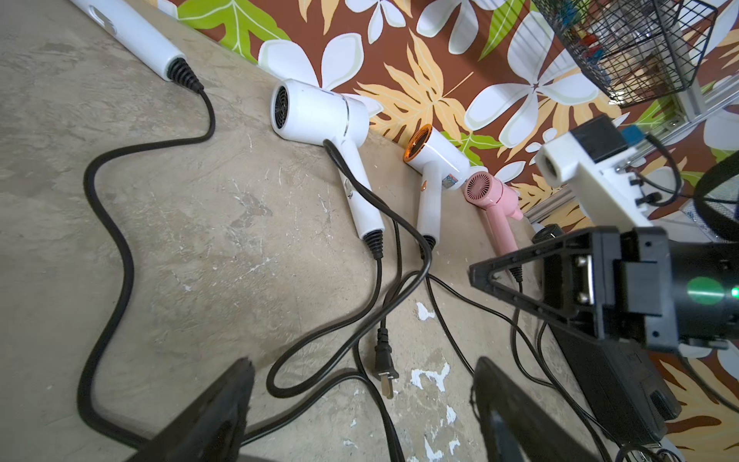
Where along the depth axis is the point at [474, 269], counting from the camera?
0.196 m.
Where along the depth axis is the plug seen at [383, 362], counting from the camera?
0.221 m.
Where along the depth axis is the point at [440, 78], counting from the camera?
0.480 m.
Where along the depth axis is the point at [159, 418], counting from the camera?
0.147 m.
